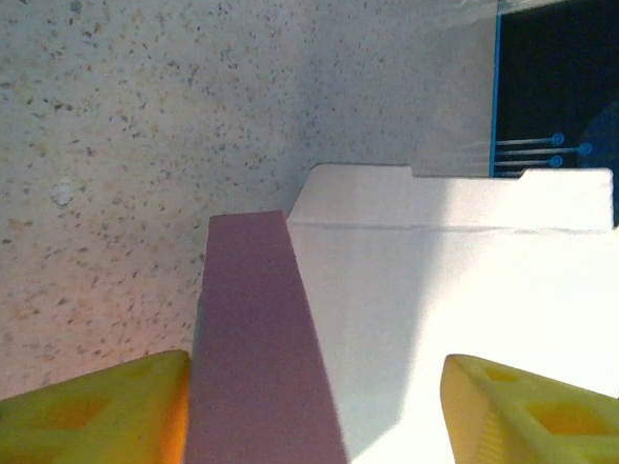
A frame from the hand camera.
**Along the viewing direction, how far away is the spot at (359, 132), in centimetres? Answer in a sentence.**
Looking through the camera, the spot at (359, 132) is about 32.6 centimetres away.

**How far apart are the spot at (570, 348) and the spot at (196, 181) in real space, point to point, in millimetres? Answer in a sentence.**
The distance from the spot at (570, 348) to the spot at (196, 181) is 188 millimetres.

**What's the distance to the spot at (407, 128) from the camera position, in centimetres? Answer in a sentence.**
From the viewpoint of this photo, the spot at (407, 128) is 40.1 centimetres away.

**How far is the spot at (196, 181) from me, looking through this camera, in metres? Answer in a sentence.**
In this image, the depth of the spot at (196, 181) is roughly 0.202 metres.

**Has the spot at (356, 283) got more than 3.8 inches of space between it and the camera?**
yes

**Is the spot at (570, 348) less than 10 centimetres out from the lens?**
no

